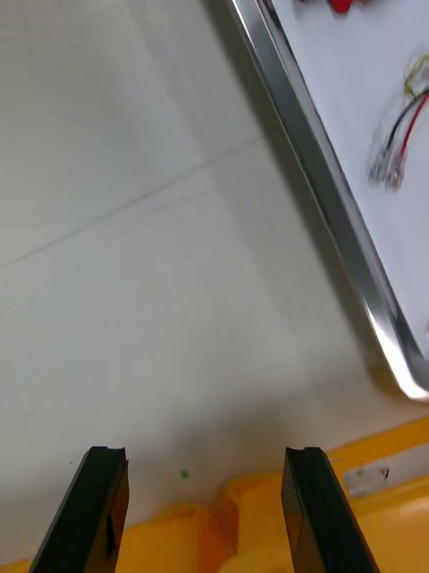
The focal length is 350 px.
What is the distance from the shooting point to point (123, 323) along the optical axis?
228 mm

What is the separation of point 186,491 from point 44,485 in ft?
0.349

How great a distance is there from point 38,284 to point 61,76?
0.120 meters

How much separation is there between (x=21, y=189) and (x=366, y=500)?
0.887 feet

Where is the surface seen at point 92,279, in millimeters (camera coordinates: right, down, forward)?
(-71, -4, 220)

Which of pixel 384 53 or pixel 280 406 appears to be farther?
pixel 280 406

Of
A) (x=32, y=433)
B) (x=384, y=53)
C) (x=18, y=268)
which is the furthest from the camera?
(x=32, y=433)

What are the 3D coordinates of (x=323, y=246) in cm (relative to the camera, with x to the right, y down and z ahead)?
(7.0, -2.4, 21.2)

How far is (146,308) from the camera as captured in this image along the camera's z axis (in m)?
0.224

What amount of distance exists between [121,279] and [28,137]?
0.096 metres

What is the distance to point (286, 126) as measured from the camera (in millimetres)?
192

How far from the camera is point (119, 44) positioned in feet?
0.606

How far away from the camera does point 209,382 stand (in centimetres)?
23.8

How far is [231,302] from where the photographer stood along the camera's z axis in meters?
0.222

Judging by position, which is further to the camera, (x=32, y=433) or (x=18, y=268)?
(x=32, y=433)

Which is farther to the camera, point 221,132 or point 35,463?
point 35,463

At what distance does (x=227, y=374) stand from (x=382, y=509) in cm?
11.4

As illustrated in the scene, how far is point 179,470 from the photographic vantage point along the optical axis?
257 millimetres

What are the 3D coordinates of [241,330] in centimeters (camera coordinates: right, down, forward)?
(2.2, 2.9, 22.7)

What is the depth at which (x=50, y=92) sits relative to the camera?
0.628 ft

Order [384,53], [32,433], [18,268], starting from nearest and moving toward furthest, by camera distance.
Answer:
[384,53] < [18,268] < [32,433]

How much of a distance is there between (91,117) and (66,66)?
0.092 feet

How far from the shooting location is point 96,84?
19.0 centimetres
